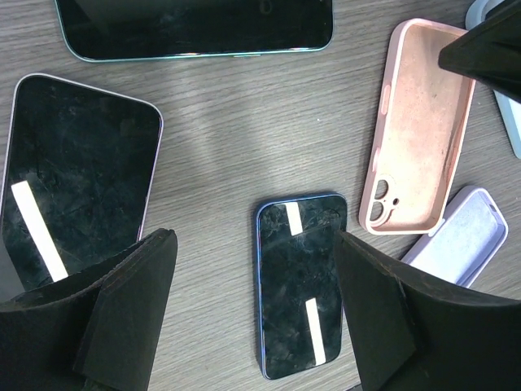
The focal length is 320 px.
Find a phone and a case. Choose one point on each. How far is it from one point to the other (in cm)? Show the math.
Phone: pixel (297, 285), depth ≈ 23.5 cm
Case: pixel (426, 99), depth ≈ 23.7 cm
Gap in the image plane ≈ 16.8 cm
Depth gap = 23.7 − 23.5 = 0.2 cm
Straight-line distance = √(gap in the image plane² + depth gap²) = √(16.8² + 0.2²) = 16.8 cm
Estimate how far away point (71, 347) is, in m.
0.065
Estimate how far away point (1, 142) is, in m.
0.162
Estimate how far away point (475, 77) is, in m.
0.199
